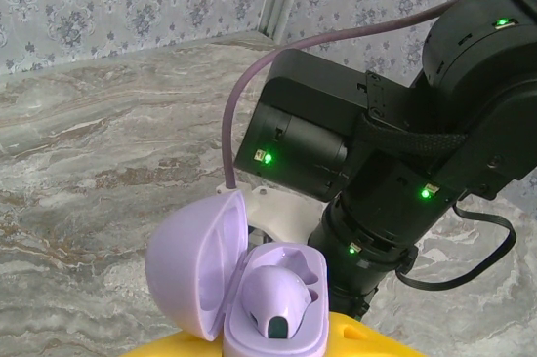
**Any idea how wide the lilac earbud @ (276, 298) is? In millimeters, please. Tell me briefly.**
Probably around 13 millimetres.

**How far is the lilac charging case @ (198, 260) away from the lilac earbud @ (276, 298)? In millimeters, please. Tell me briefly.**
Somewhere around 16 millimetres.

**Report the depth value at the lilac charging case @ (198, 260). In millimeters, please. Answer in a sentence.**
I'd estimate 66 millimetres.

